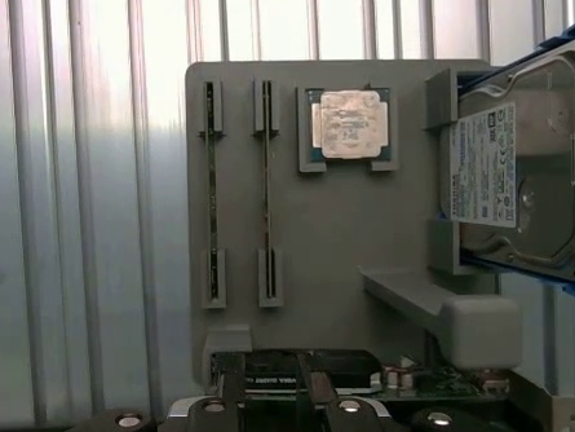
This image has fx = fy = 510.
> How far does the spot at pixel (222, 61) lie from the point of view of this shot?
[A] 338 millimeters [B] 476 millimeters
A
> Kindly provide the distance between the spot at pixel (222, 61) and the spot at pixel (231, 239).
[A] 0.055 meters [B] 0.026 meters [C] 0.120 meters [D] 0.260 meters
C
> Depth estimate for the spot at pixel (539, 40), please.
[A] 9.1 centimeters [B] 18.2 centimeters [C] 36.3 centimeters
C
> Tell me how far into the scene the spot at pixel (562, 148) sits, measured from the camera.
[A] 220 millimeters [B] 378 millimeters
A
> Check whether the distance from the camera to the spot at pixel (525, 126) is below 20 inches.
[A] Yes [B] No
A
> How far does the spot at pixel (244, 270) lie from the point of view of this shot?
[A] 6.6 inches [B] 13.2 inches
B
